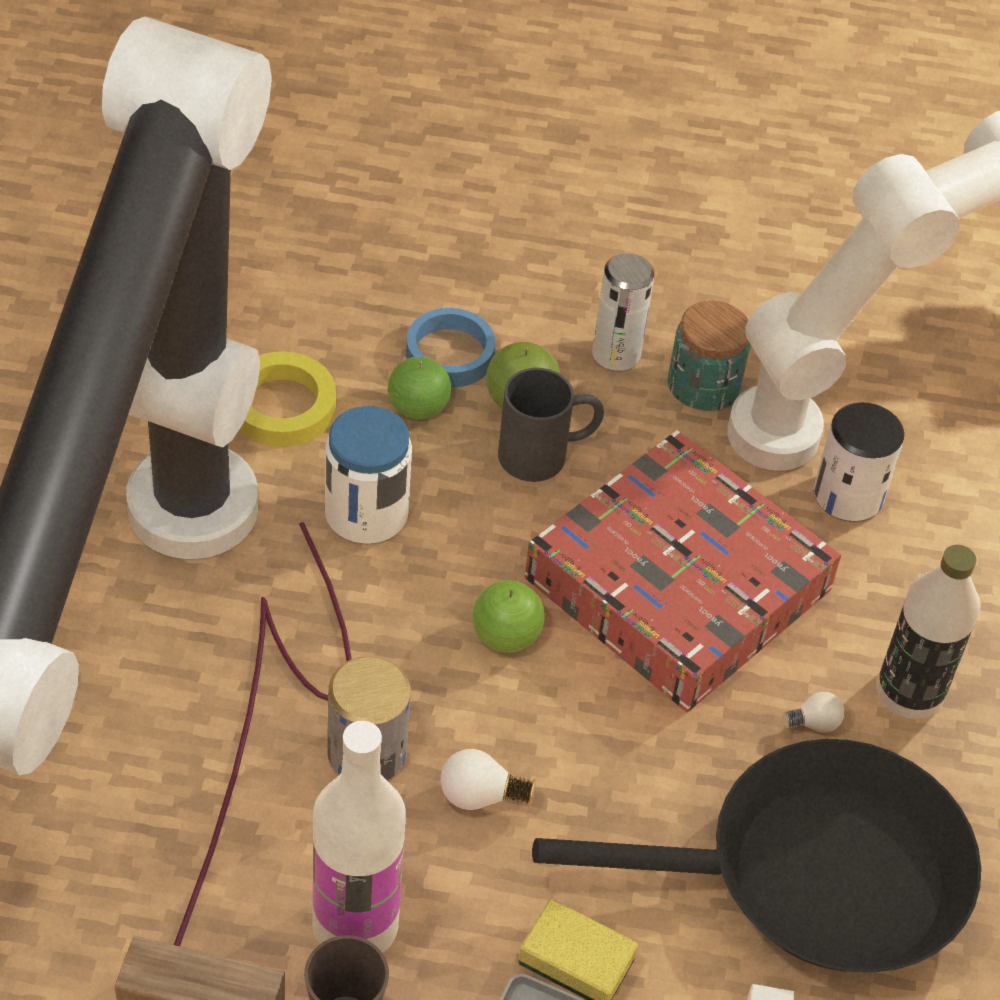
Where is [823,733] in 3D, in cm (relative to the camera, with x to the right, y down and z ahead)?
(31.0, 22.4, 213.4)

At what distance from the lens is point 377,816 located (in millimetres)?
1793

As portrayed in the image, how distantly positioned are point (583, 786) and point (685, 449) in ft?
1.27

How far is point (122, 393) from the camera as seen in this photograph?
175.7cm

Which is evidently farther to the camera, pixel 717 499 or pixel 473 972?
pixel 717 499

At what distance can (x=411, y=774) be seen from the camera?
207.3cm

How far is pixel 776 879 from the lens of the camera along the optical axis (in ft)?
6.64

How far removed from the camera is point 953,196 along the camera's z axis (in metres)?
2.16

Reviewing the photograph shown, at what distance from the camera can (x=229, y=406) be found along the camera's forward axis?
2.08 metres

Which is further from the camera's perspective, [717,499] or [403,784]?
[717,499]

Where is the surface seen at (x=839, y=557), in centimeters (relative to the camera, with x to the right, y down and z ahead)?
(33.5, 5.7, 219.7)

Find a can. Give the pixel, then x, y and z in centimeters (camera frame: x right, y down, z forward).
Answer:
[373,702], at (-11.3, 18.1, 198.9)

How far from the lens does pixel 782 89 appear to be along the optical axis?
272.9 centimetres

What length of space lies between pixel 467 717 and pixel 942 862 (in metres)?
0.46

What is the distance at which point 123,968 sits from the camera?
73.14 inches

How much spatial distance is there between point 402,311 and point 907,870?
0.83 metres

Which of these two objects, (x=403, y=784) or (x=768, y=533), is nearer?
(x=403, y=784)

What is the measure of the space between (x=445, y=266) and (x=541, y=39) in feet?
1.38
